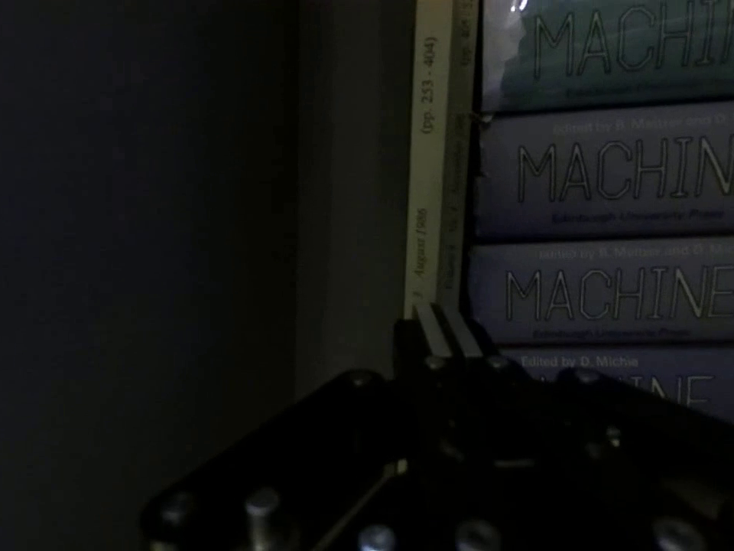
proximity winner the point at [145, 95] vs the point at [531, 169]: the point at [145, 95]
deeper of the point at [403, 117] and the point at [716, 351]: the point at [403, 117]
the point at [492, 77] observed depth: 17.7 cm
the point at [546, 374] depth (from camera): 20.1 cm
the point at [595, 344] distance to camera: 19.9 cm
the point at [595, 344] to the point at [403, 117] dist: 19.9 cm
